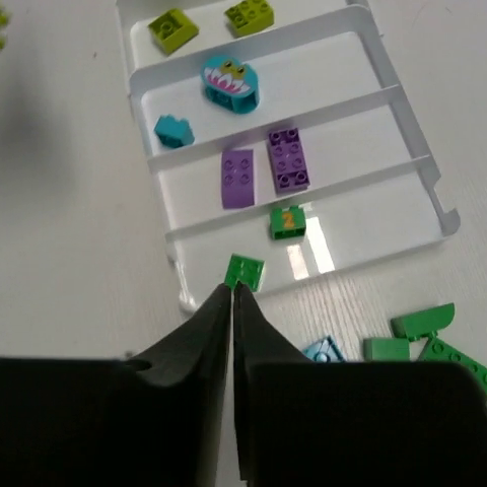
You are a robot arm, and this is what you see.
the tray at (x=361, y=133) forward distance from tips along the approach axis = 276mm.
the tray at (x=361, y=133) side relative to gripper (left/right) = Right.
